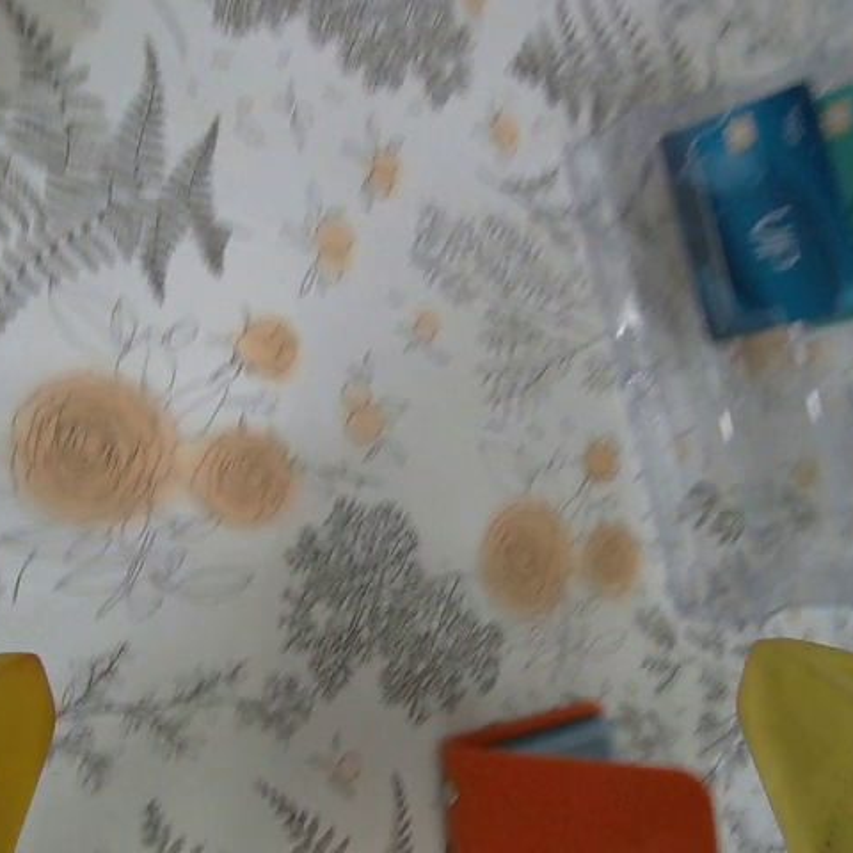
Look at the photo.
- What would a ruler say the credit cards at [761, 203] is, lengthwise?
A) 5 centimeters
B) 14 centimeters
C) 8 centimeters
D) 22 centimeters
- C)
